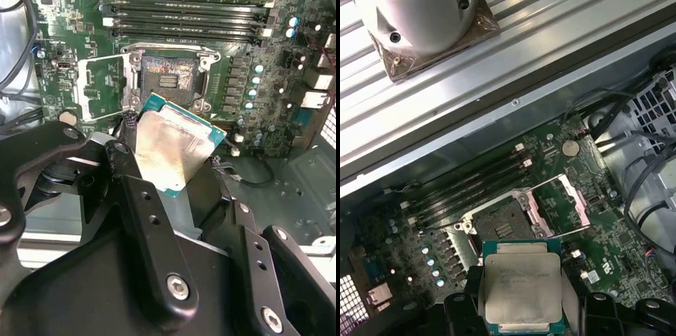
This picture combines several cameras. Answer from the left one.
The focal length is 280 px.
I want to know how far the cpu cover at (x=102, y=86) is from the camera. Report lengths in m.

0.301 meters

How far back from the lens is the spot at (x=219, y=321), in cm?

6.7 centimeters

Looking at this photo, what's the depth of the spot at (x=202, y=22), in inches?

10.5 inches

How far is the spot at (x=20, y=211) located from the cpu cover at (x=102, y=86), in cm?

26.0 centimeters

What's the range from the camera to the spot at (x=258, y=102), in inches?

12.6 inches

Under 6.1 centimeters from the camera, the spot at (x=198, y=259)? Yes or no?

No

